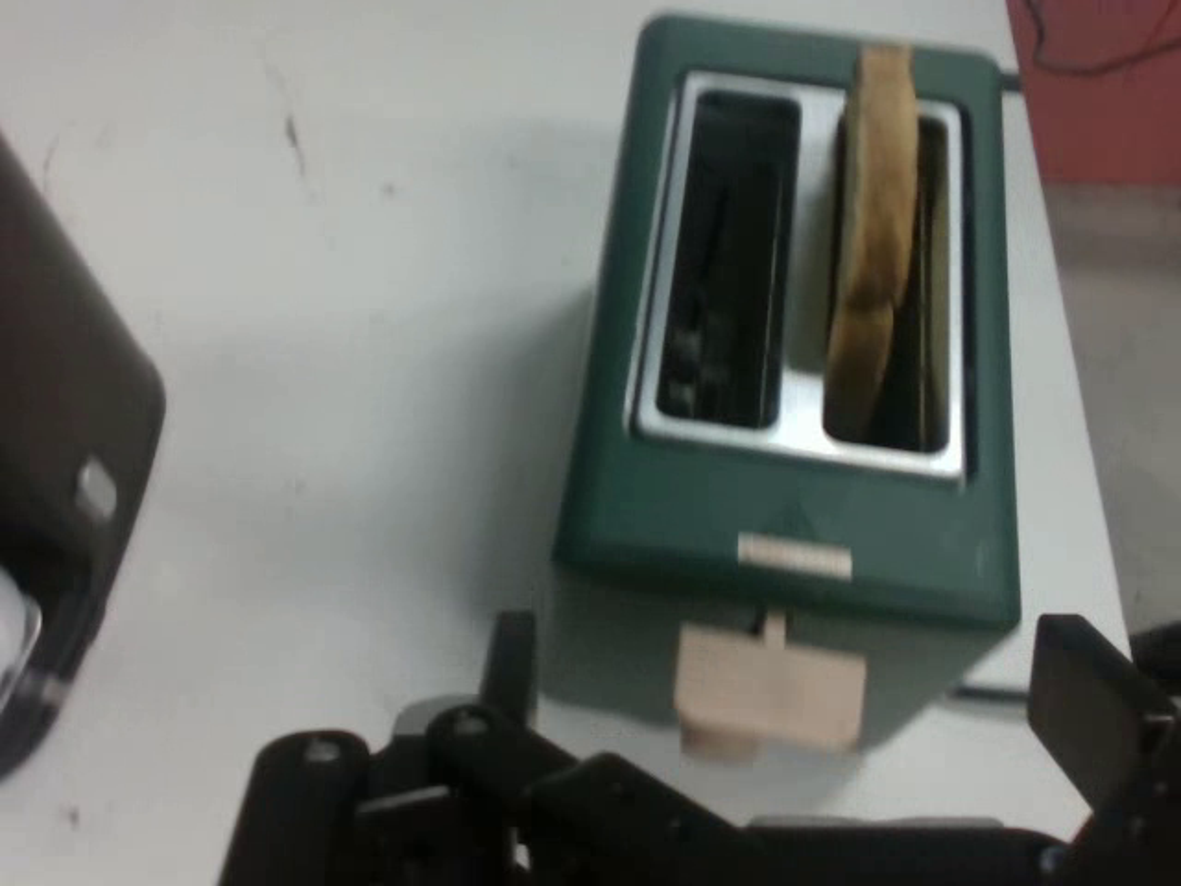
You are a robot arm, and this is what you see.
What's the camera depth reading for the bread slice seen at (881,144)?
29.9 cm
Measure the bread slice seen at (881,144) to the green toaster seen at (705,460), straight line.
9.6 cm
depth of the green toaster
31.1 cm
